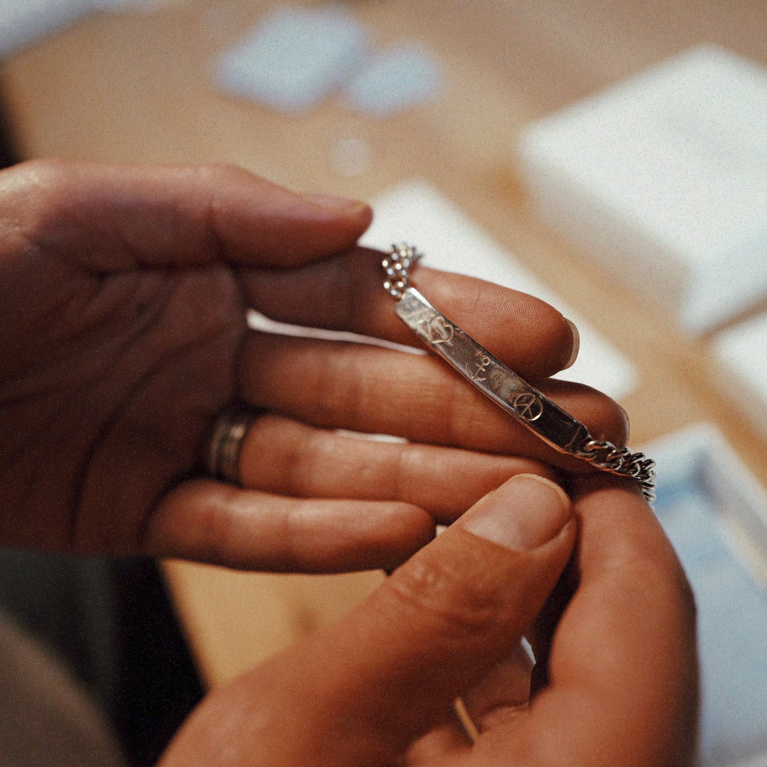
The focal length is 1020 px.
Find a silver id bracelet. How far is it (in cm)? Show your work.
Position in the image: (505, 380)
Edges: (381, 263), (653, 500)
Span in pixels = sqrt((653 - 381)**2 + (500 - 263)**2) = 361 px
Physical span ~ 7.2 cm
Depth = focal length * physical span / span in pixels = 1020 * 7.2 / 361 = 20.3 cm
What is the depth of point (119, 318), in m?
0.26
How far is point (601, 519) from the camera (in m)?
0.20
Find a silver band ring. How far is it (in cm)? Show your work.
Position in the image: (229, 443)
Edges: (218, 479), (238, 404)
Span in pixels = sqrt((238 - 218)**2 + (479 - 404)**2) = 78 px
Physical span ~ 1.9 cm
Depth = focal length * physical span / span in pixels = 1020 * 1.9 / 78 = 24.8 cm
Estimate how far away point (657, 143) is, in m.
0.31
